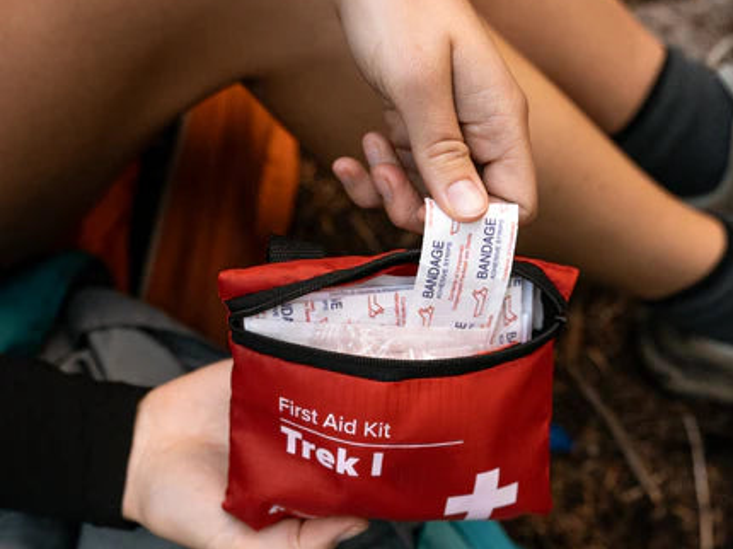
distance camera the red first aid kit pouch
That's 47.3 centimeters.

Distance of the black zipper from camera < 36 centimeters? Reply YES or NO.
NO

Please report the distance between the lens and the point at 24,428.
About 55.1 centimeters.

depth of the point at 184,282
Approximately 74.2 centimeters.

